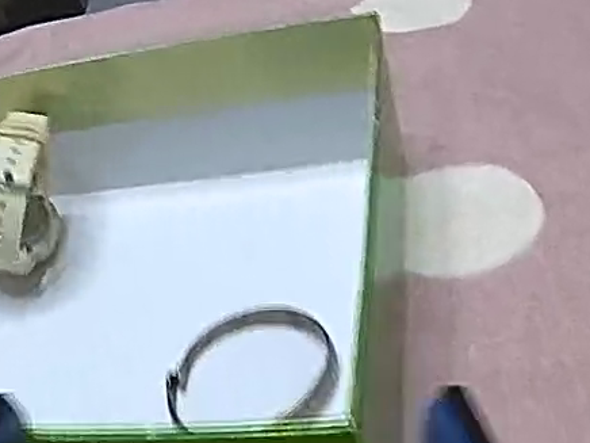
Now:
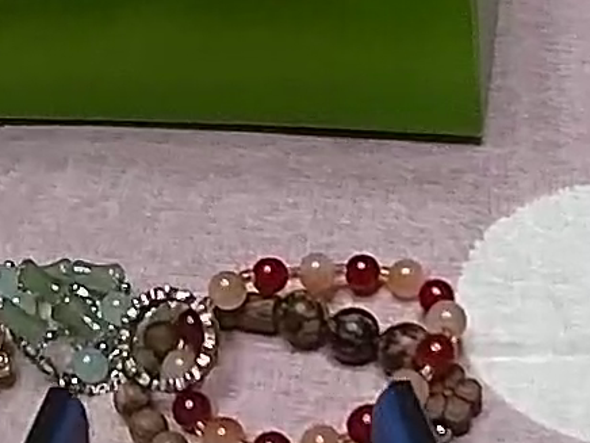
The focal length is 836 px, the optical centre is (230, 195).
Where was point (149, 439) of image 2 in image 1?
out of view
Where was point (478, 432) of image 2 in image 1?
out of view
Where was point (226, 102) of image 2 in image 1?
out of view
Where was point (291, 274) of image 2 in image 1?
out of view
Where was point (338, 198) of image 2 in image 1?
out of view
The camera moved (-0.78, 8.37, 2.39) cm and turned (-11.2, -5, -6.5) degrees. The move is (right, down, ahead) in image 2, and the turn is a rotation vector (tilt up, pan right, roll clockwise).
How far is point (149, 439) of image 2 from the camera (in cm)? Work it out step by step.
Match in image 1: out of view, so can't triangulate
Depth by eye ≈ 16.6 cm
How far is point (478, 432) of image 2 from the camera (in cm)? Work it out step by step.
Match in image 1: out of view, so can't triangulate
Depth by eye ≈ 15.3 cm
